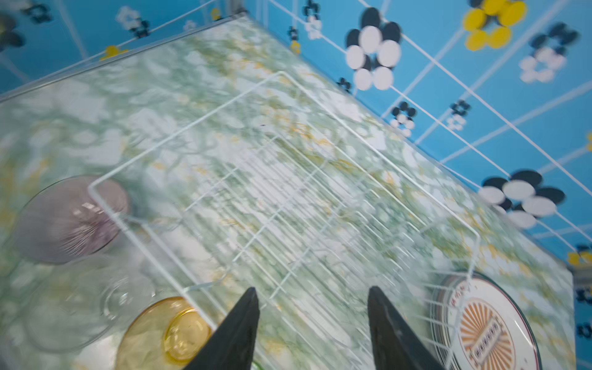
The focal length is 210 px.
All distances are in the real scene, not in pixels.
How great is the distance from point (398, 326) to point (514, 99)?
560mm

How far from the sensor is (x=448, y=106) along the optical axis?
19.68 inches

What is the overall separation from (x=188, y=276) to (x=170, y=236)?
0.068 meters

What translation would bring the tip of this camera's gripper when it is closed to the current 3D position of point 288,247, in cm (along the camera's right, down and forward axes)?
(-4.3, 6.4, 27.4)

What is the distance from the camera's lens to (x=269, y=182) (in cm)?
41.6

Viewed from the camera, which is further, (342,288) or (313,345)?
(342,288)

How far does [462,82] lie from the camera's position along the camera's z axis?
0.455 m

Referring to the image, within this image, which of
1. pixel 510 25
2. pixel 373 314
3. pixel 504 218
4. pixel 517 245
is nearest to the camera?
pixel 373 314

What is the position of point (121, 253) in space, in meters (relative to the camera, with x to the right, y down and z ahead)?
(-0.286, 0.103, 0.307)

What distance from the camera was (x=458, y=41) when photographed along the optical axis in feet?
1.377

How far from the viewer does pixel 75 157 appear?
0.350 metres

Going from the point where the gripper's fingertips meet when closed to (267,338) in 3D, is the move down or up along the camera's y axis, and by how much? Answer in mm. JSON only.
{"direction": "down", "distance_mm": 169}

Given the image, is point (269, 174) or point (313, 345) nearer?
point (313, 345)

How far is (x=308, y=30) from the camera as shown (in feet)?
1.948

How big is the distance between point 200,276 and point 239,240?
73 millimetres

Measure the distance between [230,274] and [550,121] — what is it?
65.4cm

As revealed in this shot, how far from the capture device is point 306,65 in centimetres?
60.9

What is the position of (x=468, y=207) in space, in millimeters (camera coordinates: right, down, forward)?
(385, 65, 516)

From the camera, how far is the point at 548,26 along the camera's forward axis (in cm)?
34.1

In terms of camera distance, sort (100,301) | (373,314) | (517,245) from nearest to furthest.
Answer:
(373,314) < (100,301) < (517,245)

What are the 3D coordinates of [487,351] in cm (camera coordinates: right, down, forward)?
(28.8, 26.9, 34.2)

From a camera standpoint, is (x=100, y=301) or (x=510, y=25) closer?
(x=100, y=301)

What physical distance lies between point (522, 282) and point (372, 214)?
1.200 feet

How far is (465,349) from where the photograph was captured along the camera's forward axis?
1.100 feet

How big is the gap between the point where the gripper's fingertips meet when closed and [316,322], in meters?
0.285

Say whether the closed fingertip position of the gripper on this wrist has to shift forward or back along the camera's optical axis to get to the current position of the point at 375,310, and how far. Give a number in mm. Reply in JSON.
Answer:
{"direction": "back", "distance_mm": 17}

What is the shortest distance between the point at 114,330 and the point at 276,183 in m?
0.297
